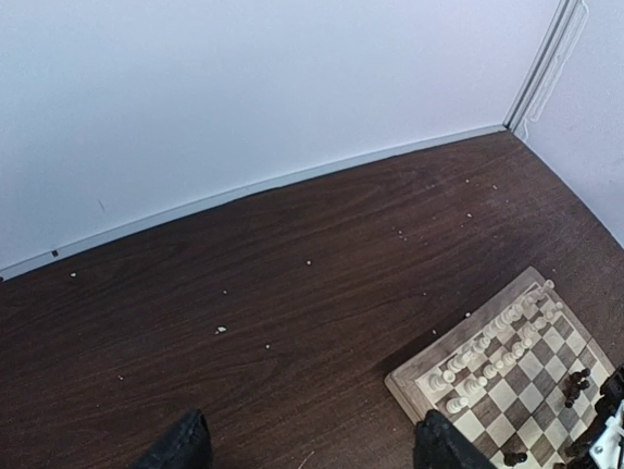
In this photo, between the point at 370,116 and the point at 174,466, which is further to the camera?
the point at 370,116

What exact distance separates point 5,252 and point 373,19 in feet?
1.951

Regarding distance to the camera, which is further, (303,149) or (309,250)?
(303,149)

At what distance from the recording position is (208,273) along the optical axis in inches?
17.09

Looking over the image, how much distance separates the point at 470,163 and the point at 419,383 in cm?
45.0

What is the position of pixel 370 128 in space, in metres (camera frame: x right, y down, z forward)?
(0.097, -0.175, 0.589)

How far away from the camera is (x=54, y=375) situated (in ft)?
1.058

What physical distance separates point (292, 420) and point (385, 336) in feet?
0.473

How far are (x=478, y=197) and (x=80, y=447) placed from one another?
0.670 m

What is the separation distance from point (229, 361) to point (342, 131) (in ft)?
1.251

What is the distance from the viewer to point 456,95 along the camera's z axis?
0.626m

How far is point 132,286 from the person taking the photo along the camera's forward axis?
408mm

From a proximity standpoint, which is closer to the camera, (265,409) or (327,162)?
(265,409)

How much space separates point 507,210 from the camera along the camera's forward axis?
1.889ft

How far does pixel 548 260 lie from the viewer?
0.518 m

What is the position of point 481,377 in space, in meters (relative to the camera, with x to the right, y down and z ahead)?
(0.177, 0.148, 0.337)

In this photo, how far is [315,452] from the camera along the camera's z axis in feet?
1.052

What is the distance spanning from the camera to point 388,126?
60.8 cm

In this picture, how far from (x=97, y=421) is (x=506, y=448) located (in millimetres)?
435

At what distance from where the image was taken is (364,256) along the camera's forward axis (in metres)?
0.479

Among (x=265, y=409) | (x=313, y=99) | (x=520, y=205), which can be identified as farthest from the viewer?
(x=520, y=205)

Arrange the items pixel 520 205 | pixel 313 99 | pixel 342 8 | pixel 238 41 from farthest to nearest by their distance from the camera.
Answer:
pixel 520 205
pixel 313 99
pixel 342 8
pixel 238 41

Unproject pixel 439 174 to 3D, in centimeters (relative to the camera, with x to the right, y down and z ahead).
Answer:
(22.2, -10.4, 60.6)
